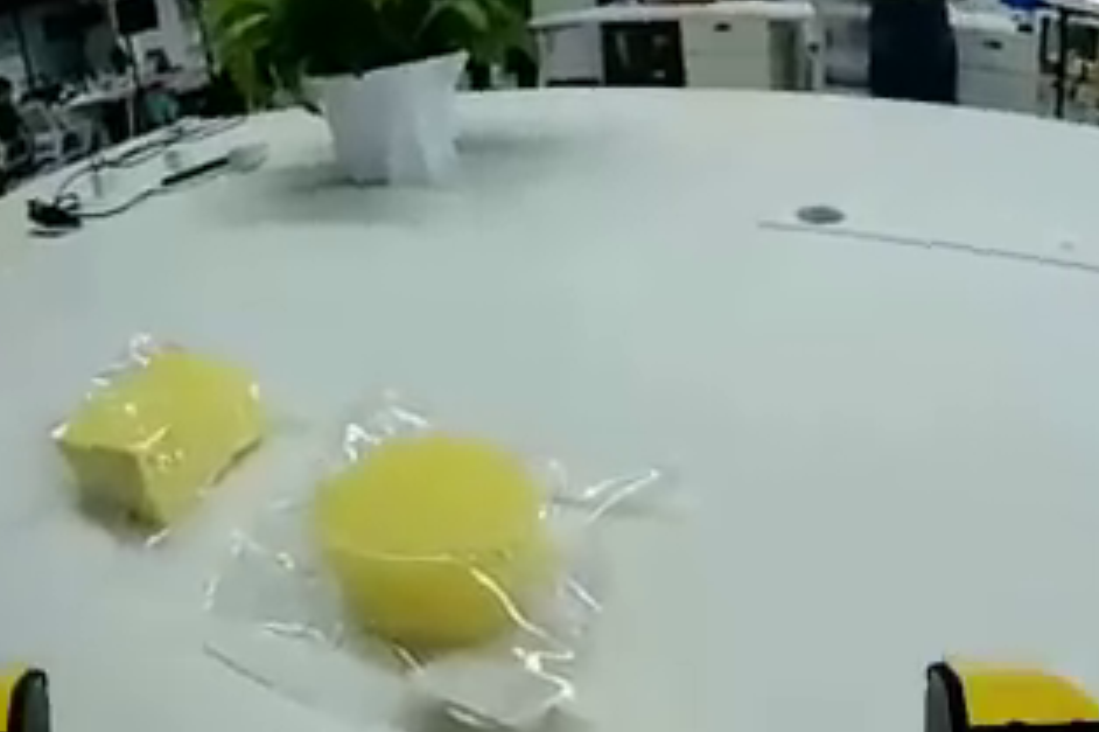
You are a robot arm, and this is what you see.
[request] With two side-by-side cameras at this spot, which would have the smaller pixel offset between views: the potted plant at pixel (407, 8) or the yellow silicone block at pixel (432, 523)?
[reply] The potted plant.
[request] Suppose you skip the potted plant at pixel (407, 8) except when it is nearer the camera than the yellow silicone block at pixel (432, 523). Do you skip the potted plant at pixel (407, 8)?
[reply] Yes.
[request] In top-left-origin pixel coordinates, would checking whether the y of the potted plant at pixel (407, 8) is below the y of the yellow silicone block at pixel (432, 523) numerically return true?
[reply] Yes.
[request] If you read the image row by row starting at the top edge, which of the yellow silicone block at pixel (432, 523) or the potted plant at pixel (407, 8) comes up first?
[reply] The potted plant.
